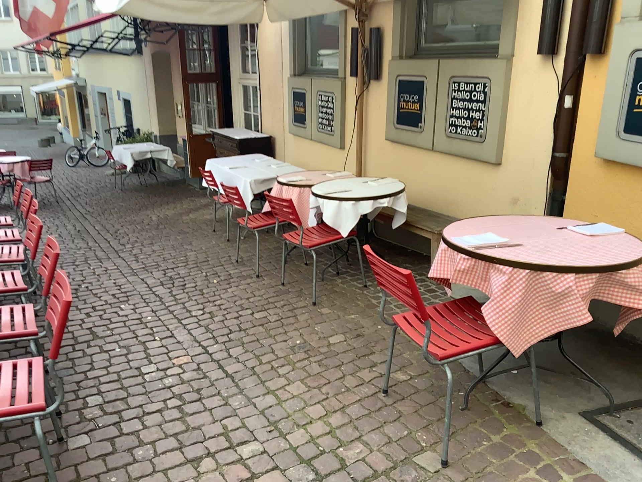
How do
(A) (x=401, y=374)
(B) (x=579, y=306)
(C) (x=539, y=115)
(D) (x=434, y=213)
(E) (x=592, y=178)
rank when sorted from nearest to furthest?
(B) (x=579, y=306) → (A) (x=401, y=374) → (E) (x=592, y=178) → (C) (x=539, y=115) → (D) (x=434, y=213)

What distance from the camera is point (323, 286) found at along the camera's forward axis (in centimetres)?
406

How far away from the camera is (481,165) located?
12.9ft

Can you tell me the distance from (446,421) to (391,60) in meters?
3.54

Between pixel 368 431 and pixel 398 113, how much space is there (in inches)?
127

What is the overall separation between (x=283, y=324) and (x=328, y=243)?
0.74m

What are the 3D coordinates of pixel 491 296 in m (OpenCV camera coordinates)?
(0.67, 0.21, 2.03)

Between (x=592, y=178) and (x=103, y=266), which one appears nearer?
(x=592, y=178)

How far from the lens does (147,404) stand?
2.55 meters

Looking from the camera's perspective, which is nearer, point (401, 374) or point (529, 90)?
point (401, 374)

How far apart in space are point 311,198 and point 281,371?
1.50m

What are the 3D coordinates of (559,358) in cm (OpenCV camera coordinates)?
(124, 60, 271)

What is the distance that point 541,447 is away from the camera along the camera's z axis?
6.77 ft

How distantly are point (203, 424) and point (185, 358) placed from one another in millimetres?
689

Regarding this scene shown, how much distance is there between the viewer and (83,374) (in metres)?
2.85

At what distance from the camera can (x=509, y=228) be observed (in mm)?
2439

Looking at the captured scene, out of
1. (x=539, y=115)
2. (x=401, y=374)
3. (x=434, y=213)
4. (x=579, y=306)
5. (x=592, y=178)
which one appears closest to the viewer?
(x=579, y=306)

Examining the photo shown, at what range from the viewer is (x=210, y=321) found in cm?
354

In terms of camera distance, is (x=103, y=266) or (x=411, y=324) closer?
(x=411, y=324)

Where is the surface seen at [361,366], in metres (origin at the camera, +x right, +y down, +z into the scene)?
(0.24, 0.66, 2.81)

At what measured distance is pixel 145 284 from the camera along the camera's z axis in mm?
4371

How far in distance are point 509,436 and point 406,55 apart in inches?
134

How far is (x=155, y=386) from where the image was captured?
271 cm
